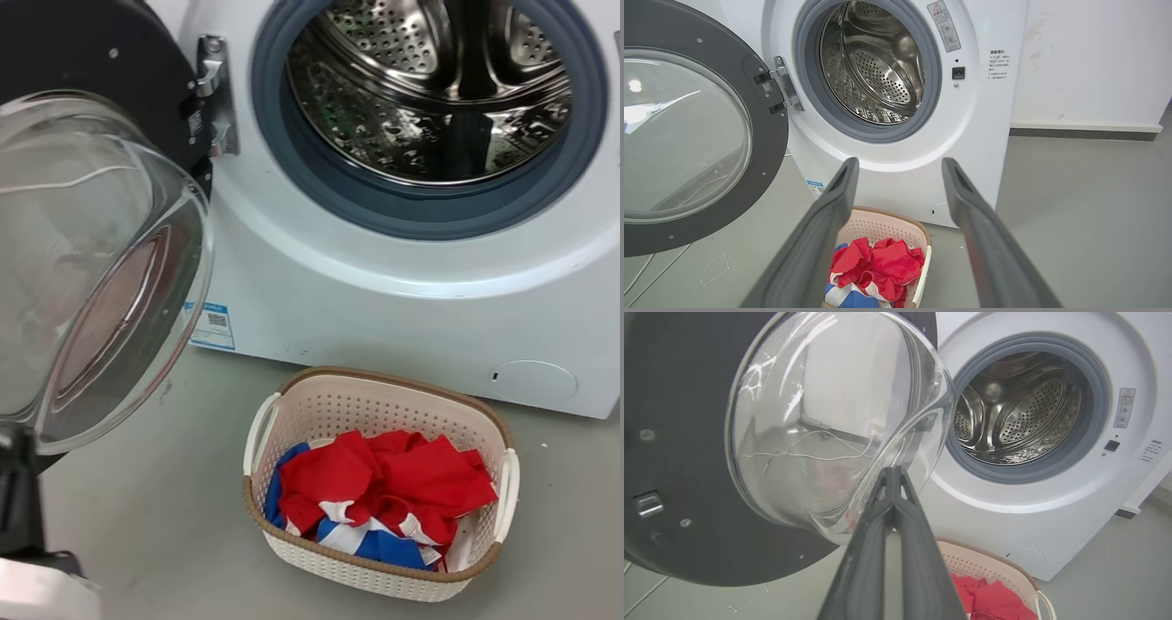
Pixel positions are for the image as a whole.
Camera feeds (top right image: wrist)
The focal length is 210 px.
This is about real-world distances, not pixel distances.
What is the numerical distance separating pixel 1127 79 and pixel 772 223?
4.837ft

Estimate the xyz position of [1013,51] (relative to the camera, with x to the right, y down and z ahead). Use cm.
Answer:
(18.5, -15.9, 32.6)

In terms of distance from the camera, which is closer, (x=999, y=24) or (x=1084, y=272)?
(x=999, y=24)

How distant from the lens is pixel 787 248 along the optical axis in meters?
0.065

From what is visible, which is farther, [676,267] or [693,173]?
[676,267]

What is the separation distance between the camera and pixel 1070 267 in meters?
0.527

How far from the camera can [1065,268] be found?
0.529 m

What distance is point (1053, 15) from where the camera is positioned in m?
0.722

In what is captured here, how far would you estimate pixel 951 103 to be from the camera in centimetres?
42.9

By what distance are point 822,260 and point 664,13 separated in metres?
0.518

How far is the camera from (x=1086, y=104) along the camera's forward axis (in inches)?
33.49

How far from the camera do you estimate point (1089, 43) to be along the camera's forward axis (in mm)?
736

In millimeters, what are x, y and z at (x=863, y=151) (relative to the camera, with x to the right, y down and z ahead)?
(-90, -2, 588)

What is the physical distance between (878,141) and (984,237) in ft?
1.608

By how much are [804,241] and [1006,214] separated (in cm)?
75.4

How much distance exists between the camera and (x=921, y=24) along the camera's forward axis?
0.363 metres

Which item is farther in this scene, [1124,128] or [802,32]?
[1124,128]
